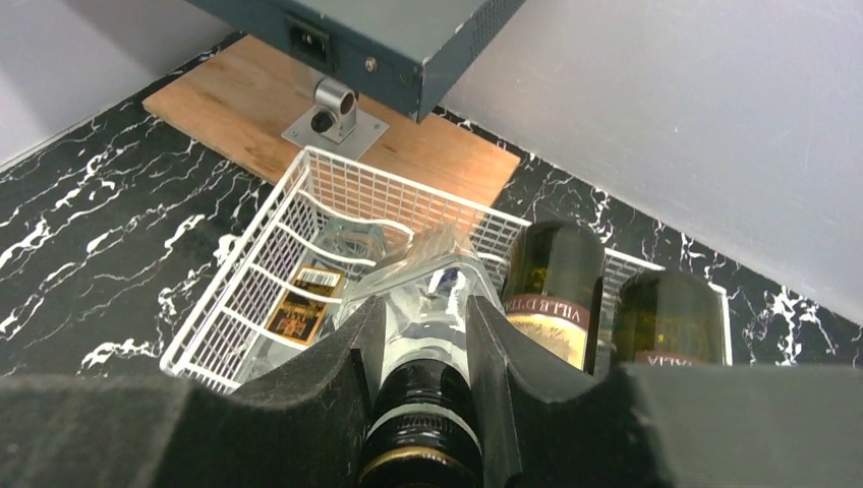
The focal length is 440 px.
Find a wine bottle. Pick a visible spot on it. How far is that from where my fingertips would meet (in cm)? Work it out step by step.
Where the fingertips would meet: at (426, 305), depth: about 14.9 cm
Wine bottle: at (670, 332), depth: about 30.2 cm
Ahead = object depth - fingertip depth = 30.2 - 14.9 = 15.3 cm
Right of the fingertips: about 16.5 cm
Down from the fingertips: about 3.9 cm
Straight-line distance = sqrt(ahead^2 + right^2 + down^2) = sqrt(15.3^2 + 16.5^2 + 3.9^2) = 22.8 cm
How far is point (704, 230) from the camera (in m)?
0.574
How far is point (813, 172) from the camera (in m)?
0.462
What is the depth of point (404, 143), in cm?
57.7
